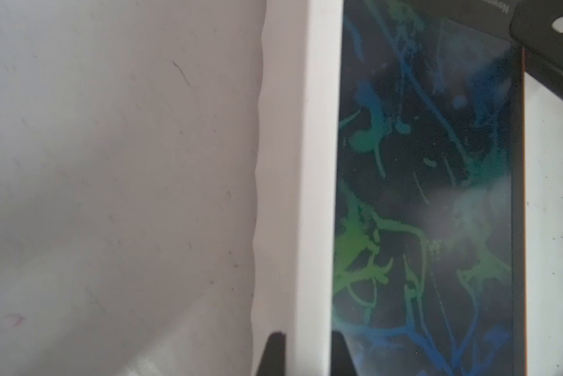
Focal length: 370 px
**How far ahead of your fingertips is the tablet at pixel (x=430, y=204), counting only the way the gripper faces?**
about 56 millimeters

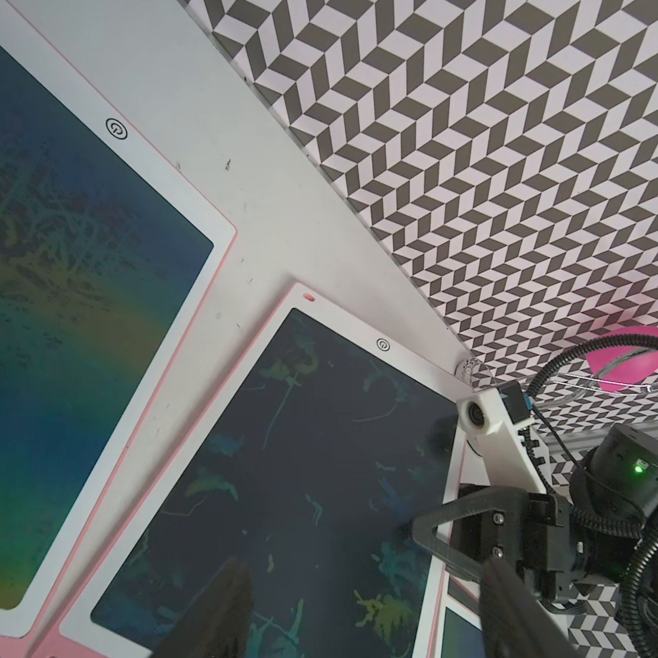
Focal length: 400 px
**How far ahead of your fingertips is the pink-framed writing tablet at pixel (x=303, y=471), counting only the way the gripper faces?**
about 145 millimeters

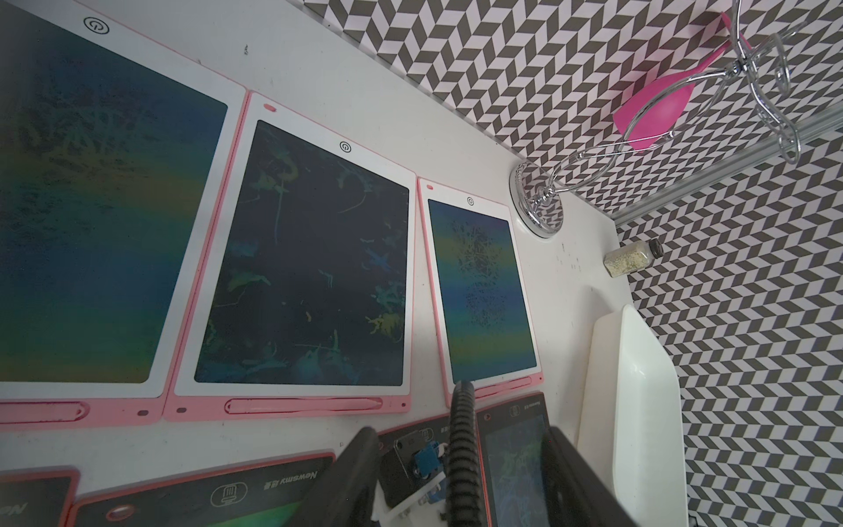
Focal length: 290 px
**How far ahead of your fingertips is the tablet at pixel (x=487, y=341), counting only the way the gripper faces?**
about 268 millimeters

